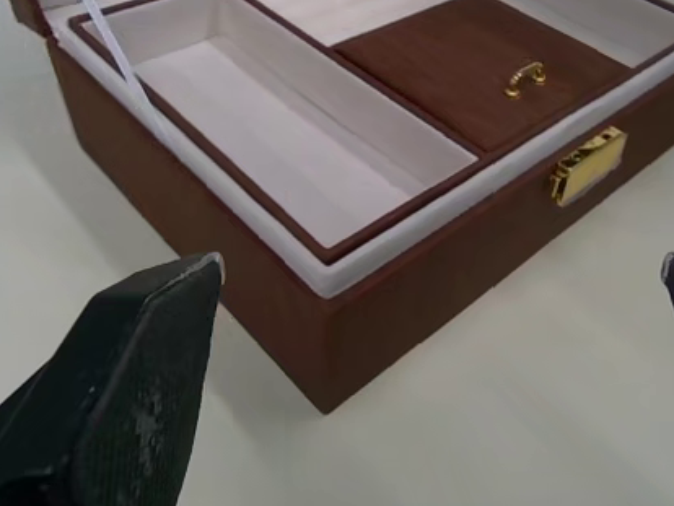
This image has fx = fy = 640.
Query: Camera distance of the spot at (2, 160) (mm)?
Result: 282
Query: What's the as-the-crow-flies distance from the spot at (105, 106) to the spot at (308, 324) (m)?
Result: 0.115
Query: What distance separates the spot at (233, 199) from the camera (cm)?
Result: 17.9
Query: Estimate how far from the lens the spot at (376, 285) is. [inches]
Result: 6.7
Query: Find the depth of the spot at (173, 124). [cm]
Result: 19.9
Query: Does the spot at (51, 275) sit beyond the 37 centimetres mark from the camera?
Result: No
